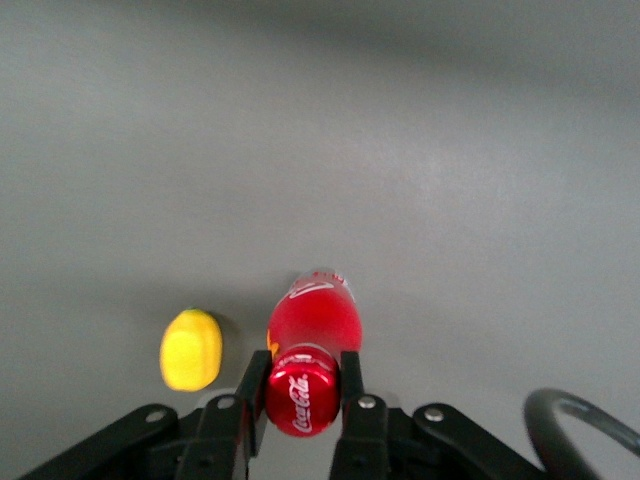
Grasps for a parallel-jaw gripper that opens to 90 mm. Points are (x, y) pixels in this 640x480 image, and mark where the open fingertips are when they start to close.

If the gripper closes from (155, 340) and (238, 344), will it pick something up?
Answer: Yes

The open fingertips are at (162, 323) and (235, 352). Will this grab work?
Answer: Yes

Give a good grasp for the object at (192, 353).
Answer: [[154, 344], [239, 352]]

